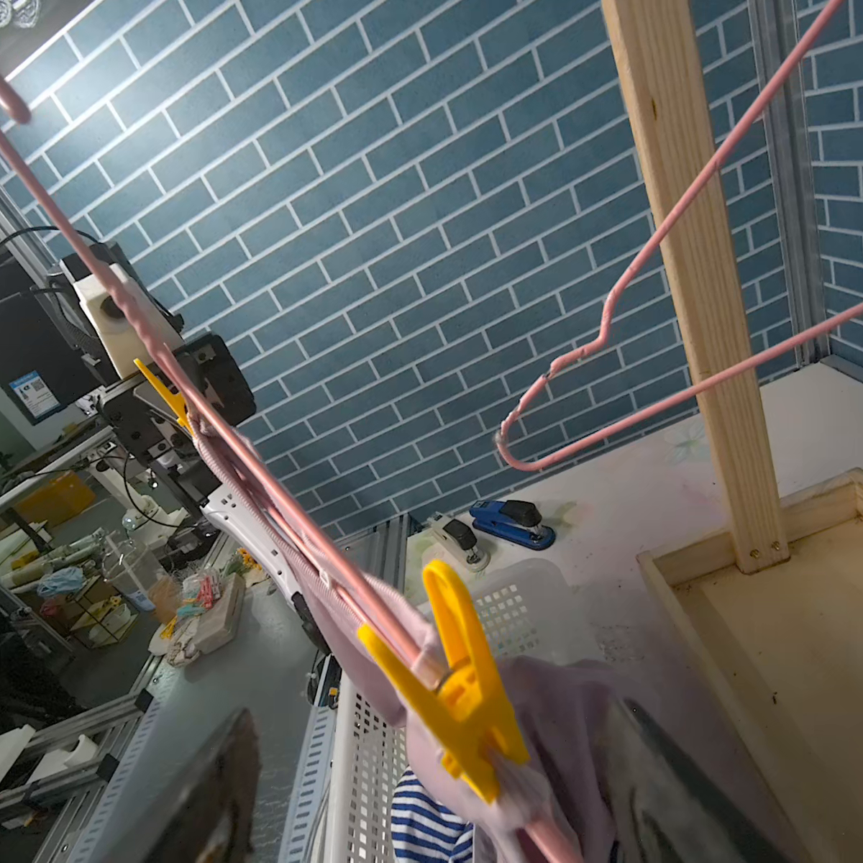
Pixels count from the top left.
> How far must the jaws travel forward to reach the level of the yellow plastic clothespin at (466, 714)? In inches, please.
0.4 inches.
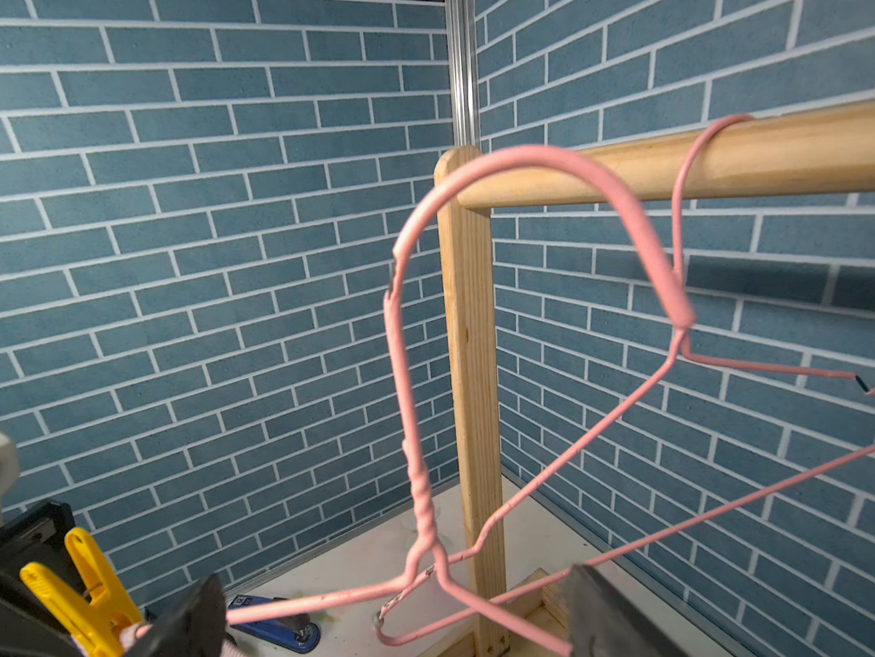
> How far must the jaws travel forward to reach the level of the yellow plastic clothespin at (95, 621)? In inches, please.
1.4 inches.
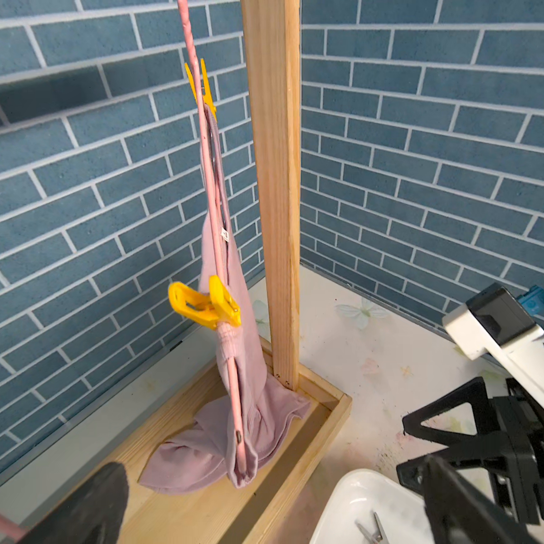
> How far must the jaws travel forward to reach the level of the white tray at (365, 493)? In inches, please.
7.6 inches.
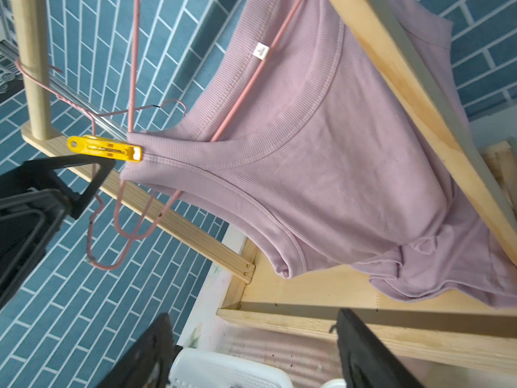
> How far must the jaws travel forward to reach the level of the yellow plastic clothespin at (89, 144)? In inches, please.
5.0 inches.
